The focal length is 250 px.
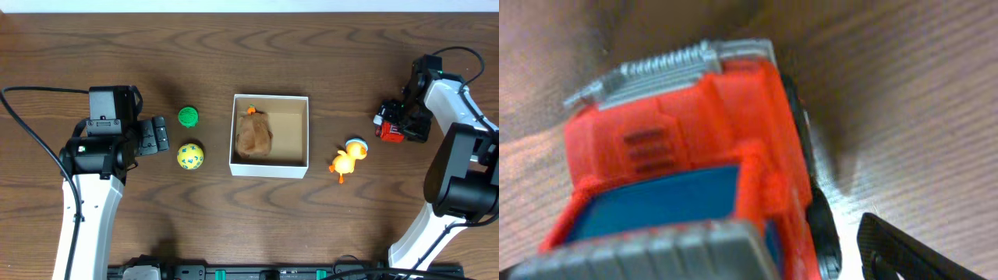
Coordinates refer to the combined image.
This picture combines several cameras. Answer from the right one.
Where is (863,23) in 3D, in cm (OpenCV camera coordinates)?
(3.7, -3.7, 7.9)

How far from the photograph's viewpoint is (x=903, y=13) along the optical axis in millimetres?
78

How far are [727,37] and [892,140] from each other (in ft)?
0.24

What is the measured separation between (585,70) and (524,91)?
0.084ft

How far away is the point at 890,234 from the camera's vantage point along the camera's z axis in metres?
0.07

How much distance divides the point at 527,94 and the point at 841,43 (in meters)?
0.11

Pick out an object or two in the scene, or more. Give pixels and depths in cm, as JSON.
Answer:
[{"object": "truck", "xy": [687, 164], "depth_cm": 5.8}]

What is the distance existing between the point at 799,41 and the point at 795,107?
2.2 cm

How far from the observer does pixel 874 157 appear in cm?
9.9

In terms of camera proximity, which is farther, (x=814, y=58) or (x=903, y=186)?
(x=903, y=186)

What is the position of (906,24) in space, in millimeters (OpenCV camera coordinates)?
(51, -36, 79)

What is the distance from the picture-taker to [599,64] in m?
0.09

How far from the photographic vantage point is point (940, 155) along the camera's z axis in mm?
98

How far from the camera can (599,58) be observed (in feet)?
0.28

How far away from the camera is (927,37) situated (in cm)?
8.1

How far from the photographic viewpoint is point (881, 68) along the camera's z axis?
0.279 feet

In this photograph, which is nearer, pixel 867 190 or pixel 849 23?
pixel 849 23
